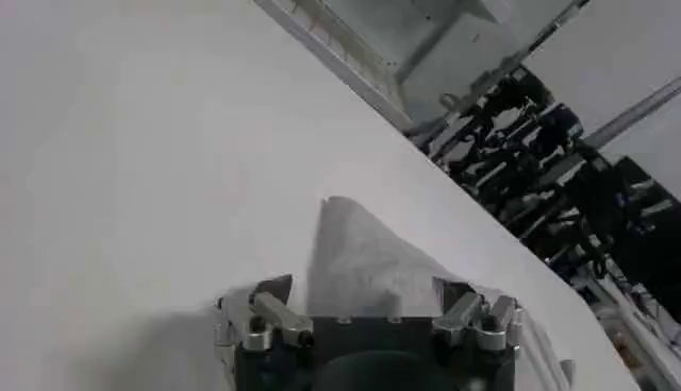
How far is the point at (12, 215) from me, looking through this camera? Round it. Don't use digits. Answer: Fourteen centimetres.
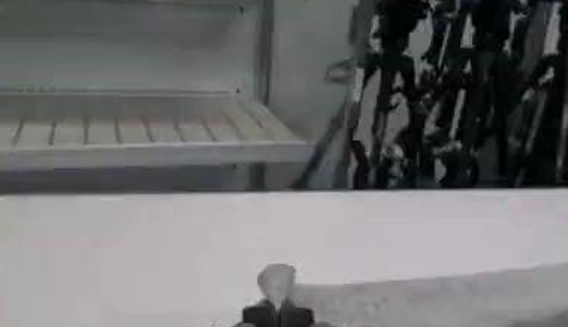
How far is the point at (420, 96) from me, looking through this camera? Round it. Don't use digits. Answer: One hundred six centimetres.
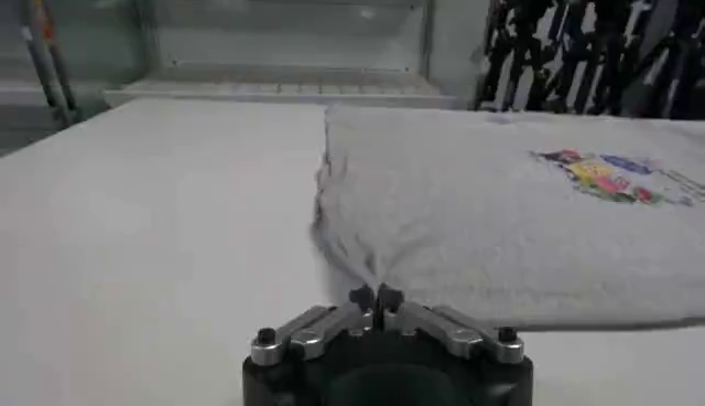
How far is the point at (414, 54) from me, looking through this camera? Round it. Don't use digits. Answer: One hundred twenty-nine centimetres.
